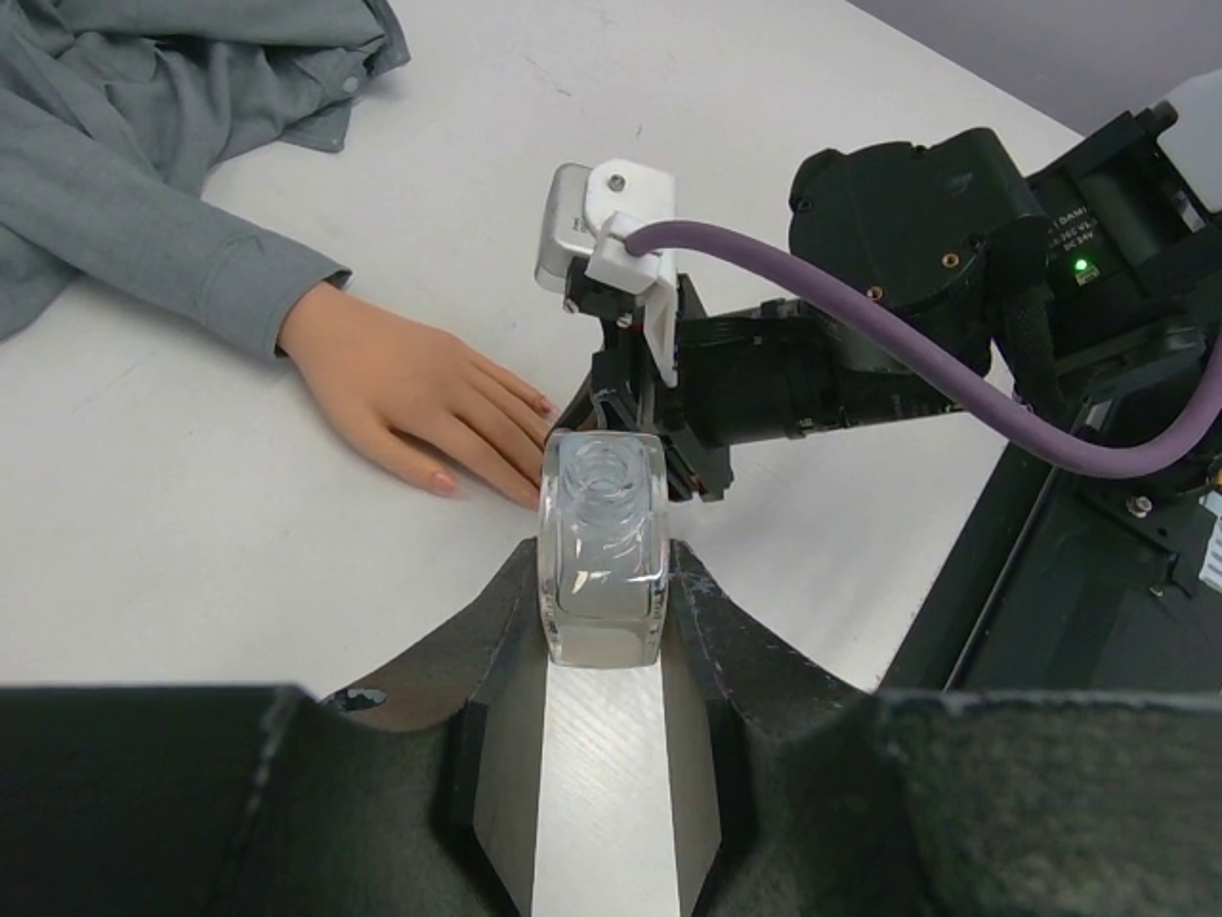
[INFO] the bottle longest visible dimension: 0.042 meters.
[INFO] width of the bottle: 0.021 meters.
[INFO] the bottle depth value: 0.121 meters.
